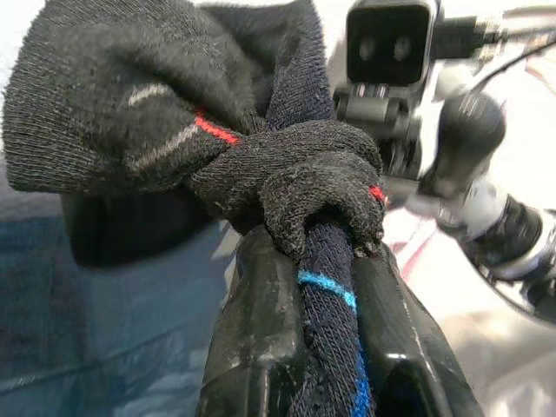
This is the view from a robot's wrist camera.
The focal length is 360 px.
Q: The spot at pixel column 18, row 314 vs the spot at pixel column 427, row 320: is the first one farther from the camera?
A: yes
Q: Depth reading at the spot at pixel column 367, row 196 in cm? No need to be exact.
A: 7 cm
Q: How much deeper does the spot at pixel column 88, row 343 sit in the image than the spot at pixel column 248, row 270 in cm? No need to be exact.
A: 31 cm
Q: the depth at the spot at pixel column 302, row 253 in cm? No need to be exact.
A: 7 cm
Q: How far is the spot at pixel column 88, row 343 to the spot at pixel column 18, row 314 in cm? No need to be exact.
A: 9 cm
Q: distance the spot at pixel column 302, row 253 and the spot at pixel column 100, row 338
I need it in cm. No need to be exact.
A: 40 cm
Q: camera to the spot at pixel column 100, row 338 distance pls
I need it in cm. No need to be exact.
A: 39 cm
